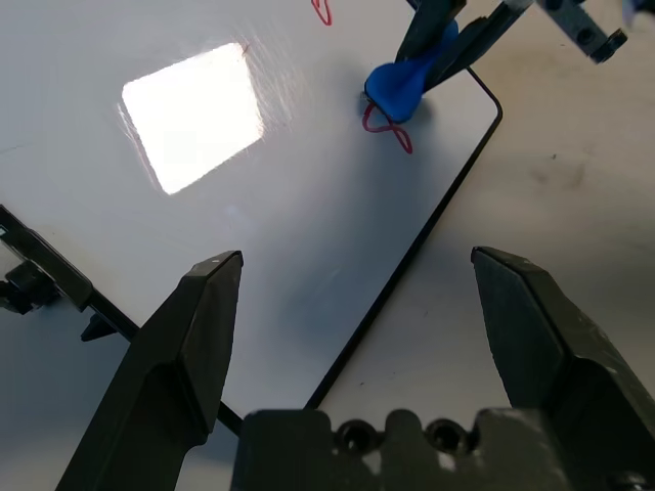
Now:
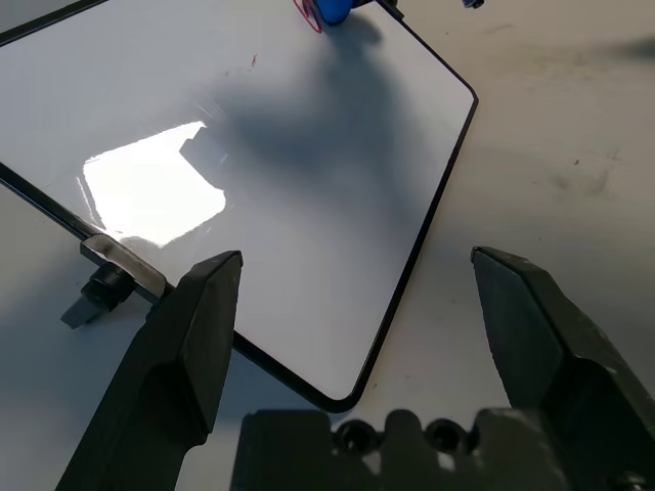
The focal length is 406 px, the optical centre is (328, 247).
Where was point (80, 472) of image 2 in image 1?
on the gripper
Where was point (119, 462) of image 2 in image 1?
on the gripper
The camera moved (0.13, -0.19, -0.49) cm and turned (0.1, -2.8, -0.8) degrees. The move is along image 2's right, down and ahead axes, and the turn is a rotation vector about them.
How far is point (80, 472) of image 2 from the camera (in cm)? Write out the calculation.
Same point in image 1: it moves with the camera, so can't triangulate
Depth by eye: about 5.6 cm
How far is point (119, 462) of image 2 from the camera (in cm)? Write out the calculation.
Same point in image 1: it moves with the camera, so can't triangulate
Depth by eye: about 5.9 cm
